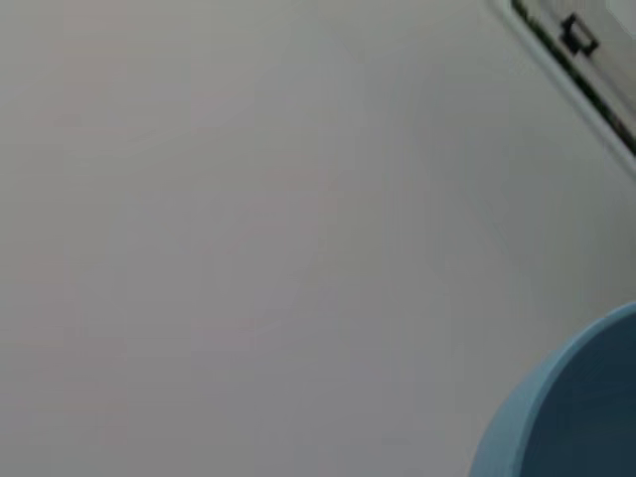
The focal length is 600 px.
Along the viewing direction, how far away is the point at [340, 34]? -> Roughly 73.5 centimetres
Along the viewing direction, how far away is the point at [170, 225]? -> Roughly 47.9 centimetres
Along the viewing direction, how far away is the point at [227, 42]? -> Roughly 61.7 centimetres
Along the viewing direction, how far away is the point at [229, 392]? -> Roughly 43.0 centimetres
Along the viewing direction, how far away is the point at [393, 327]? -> Roughly 53.5 centimetres
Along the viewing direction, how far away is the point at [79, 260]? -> Roughly 42.7 centimetres
